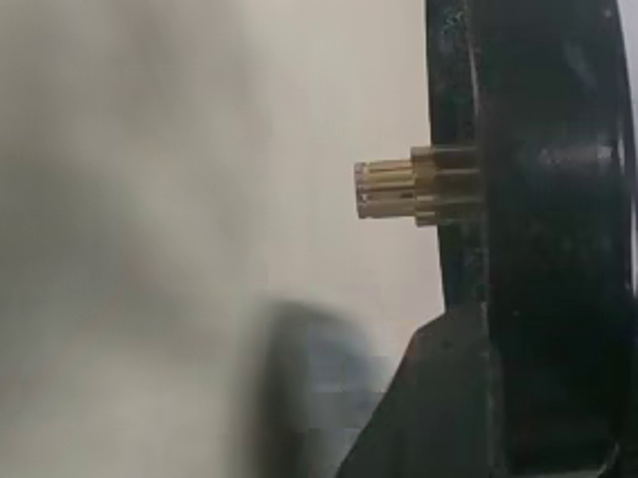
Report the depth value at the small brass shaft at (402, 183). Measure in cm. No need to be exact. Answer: Around 13 centimetres
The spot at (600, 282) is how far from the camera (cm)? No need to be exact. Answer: Around 8 centimetres
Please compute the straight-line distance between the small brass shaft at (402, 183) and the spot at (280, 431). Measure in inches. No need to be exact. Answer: Around 3 inches
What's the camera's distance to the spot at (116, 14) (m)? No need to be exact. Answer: Around 0.16 metres
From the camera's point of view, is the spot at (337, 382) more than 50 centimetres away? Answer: No
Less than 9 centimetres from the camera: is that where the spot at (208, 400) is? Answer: No
